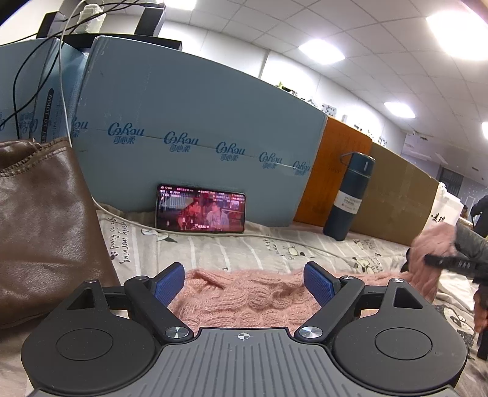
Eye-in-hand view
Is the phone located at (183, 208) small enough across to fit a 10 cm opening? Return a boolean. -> True
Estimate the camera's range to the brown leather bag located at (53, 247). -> The brown leather bag located at (53, 247) is at a depth of 13.7 cm.
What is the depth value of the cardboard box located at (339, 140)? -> The cardboard box located at (339, 140) sits 52.6 cm from the camera.
